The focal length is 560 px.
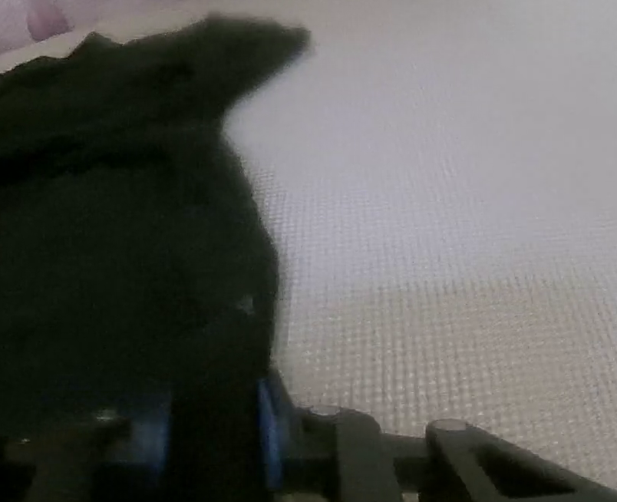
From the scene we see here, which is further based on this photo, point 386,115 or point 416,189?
point 386,115

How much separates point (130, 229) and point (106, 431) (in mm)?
143

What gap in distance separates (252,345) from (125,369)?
0.039m

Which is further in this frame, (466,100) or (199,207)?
(466,100)

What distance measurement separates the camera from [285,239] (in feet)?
0.725

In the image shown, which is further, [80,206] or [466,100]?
[466,100]

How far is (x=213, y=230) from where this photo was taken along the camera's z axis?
0.211 metres

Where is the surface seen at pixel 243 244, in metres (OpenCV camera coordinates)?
(-0.023, -0.002, 0.204)

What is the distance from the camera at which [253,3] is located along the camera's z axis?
53.2cm

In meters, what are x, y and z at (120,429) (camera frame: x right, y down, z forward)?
(-0.030, 0.030, 0.089)

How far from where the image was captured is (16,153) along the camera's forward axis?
0.300m

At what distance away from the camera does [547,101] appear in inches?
10.71

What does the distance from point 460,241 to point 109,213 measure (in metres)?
0.141

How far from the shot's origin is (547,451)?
0.134m

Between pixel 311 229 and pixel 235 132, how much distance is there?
0.108 metres

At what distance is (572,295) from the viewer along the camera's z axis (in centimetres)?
17.3

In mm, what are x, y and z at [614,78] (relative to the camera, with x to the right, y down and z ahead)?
(176, -94, 282)

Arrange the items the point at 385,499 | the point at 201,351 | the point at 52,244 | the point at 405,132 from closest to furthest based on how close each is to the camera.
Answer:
the point at 385,499
the point at 201,351
the point at 52,244
the point at 405,132

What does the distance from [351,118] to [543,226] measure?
5.04 inches

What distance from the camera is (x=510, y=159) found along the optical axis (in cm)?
23.7

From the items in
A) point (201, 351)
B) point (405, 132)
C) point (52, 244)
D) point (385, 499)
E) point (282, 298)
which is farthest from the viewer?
point (405, 132)

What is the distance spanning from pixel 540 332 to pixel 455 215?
0.065 m

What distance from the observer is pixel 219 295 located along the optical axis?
0.184m
